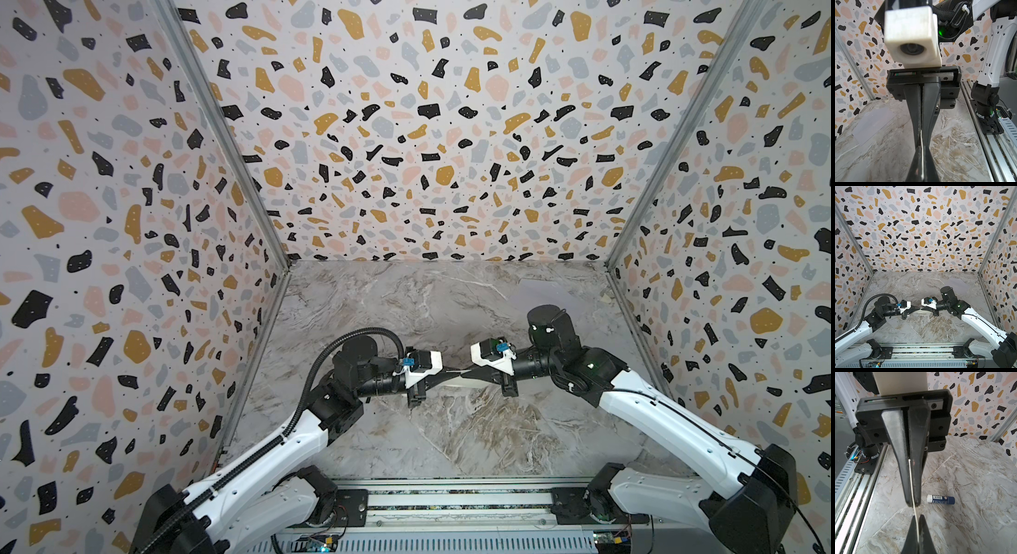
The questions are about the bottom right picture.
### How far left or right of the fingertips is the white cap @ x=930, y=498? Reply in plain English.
The lateral offset of the white cap @ x=930, y=498 from the gripper fingertips is 0.044 m right.

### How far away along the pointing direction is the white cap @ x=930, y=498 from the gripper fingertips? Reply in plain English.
Looking down the gripper's axis, the fingertips are behind the white cap @ x=930, y=498 by 0.202 m.

